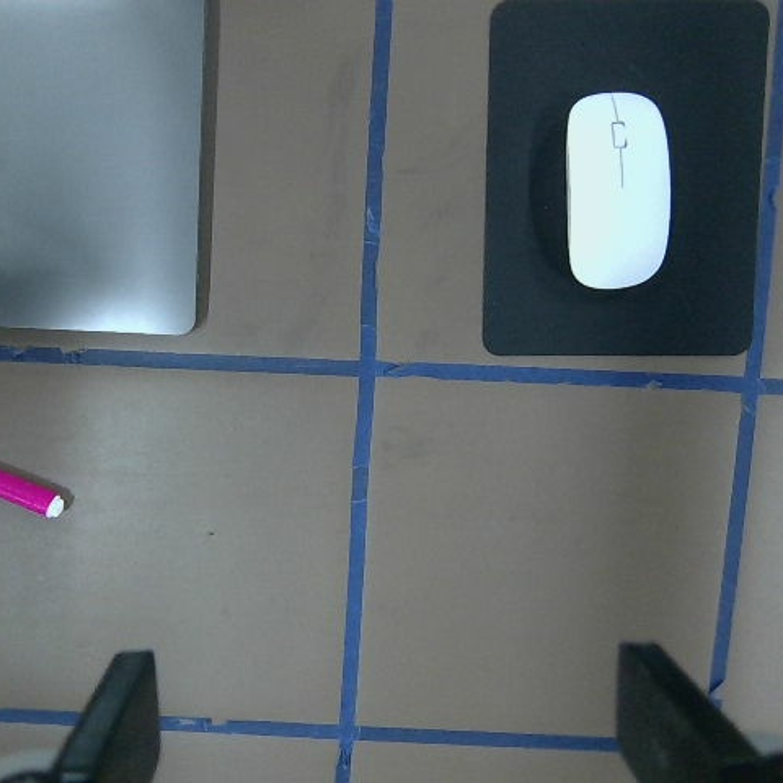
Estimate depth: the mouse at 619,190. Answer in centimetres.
43.3 cm.
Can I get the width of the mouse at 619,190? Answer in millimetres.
60 mm.
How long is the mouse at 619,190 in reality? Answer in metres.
0.112 m.
